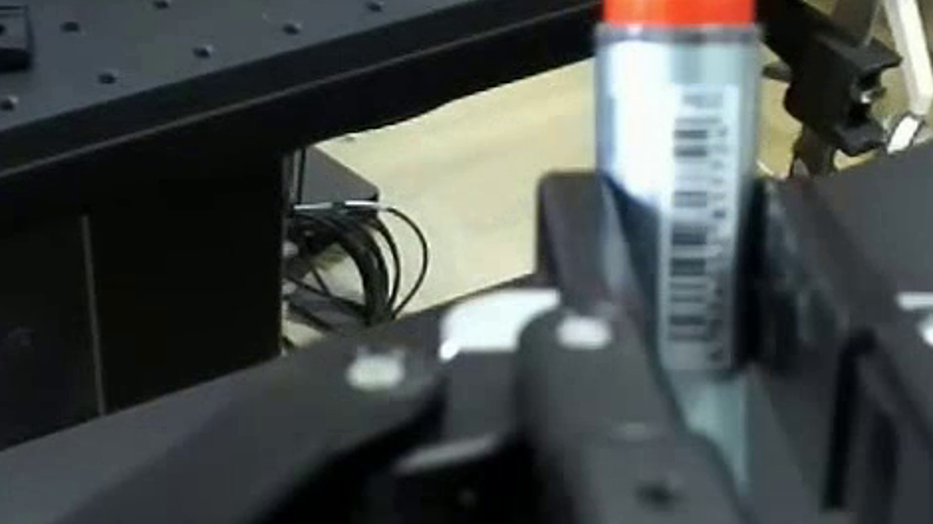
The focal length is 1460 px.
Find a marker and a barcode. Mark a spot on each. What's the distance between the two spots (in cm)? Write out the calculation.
Marker: at (681, 56), depth: about 16.2 cm
Barcode: at (707, 185), depth: about 16.4 cm
Offset across the image: about 1.5 cm
Depth offset = 16.4 - 16.2 = 0.2 cm
Distance = sqrt(offset across the image^2 + depth offset^2) = sqrt(1.5^2 + 0.2^2) = 1.5 cm
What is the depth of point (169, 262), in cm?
54.6
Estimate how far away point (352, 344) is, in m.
0.120
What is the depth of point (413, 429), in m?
0.117
